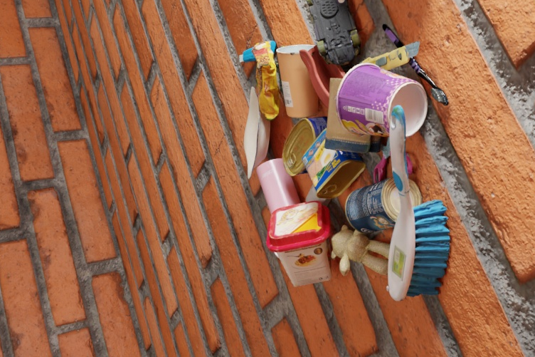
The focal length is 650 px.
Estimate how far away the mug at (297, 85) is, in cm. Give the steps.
Opposite edges: (295, 44), (302, 118)
Physical size across the line of sight ≈ 13.5 cm
Apparent size = √((302 − 295)² + (118 − 44)²) = 74 px
Depth = focal length × physical size ÷ apparent size = 650 × 13.5 ÷ 74 = 118.6 cm
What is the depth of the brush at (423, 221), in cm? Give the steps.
Opposite edges: (401, 105), (400, 300)
Physical size across the line of sight ≈ 27.4 cm
Apparent size = √((401 − 400)² + (300 − 105)²) = 195 px
Depth = focal length × physical size ÷ apparent size = 650 × 27.4 ÷ 195 = 91.3 cm
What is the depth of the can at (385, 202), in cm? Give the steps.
Opposite edges: (346, 218), (420, 191)
Physical size across the line of sight ≈ 12.1 cm
Apparent size = √((420 − 346)² + (218 − 191)²) = 79 px
Depth = focal length × physical size ÷ apparent size = 650 × 12.1 ÷ 79 = 99.6 cm
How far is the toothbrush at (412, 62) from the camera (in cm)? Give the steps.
Opposite edges: (382, 26), (446, 105)
Physical size across the line of sight ≈ 14.9 cm
Apparent size = √((446 − 382)² + (105 − 26)²) = 102 px
Depth = focal length × physical size ÷ apparent size = 650 × 14.9 ÷ 102 = 95.0 cm
